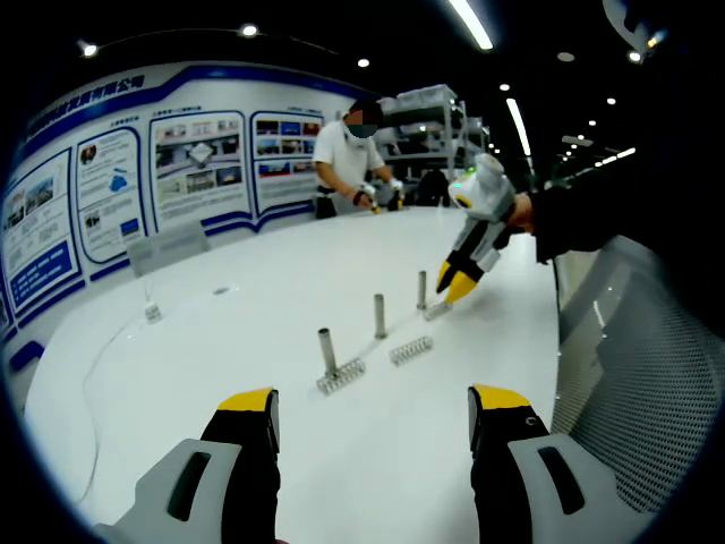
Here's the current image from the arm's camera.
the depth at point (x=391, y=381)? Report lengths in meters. 0.230 meters
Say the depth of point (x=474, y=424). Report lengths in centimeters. 8.3 centimeters
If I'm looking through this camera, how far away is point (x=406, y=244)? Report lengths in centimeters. 71.8 centimeters
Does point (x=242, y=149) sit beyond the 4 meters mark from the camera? no
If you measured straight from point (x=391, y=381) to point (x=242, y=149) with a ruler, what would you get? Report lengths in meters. 2.375 meters
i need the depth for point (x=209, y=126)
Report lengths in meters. 1.458 meters
